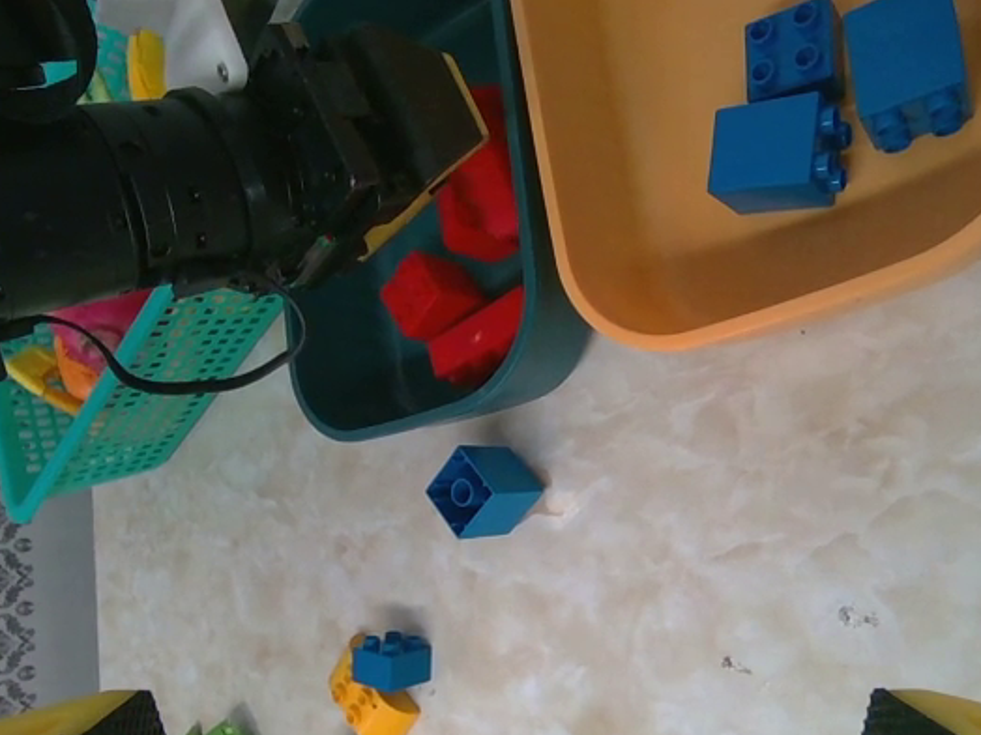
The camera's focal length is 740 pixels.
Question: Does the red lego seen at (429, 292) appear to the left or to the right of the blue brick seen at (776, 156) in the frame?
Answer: left

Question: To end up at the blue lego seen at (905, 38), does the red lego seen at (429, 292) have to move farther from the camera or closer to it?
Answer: closer

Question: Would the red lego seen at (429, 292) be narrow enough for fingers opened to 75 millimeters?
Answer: Yep

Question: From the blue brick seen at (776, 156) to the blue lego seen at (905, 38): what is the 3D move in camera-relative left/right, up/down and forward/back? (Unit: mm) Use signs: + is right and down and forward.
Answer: (34, -29, -24)

